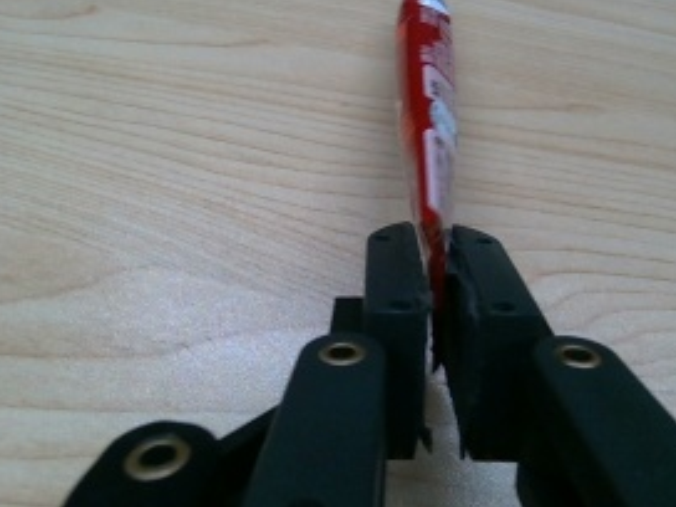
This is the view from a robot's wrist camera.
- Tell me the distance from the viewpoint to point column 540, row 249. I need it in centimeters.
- Maybe 13.5 cm.
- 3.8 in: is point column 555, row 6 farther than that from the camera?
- Yes.
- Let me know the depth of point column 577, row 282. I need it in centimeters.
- About 13.0 cm.
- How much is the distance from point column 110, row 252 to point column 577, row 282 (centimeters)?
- Just about 11.6 cm.
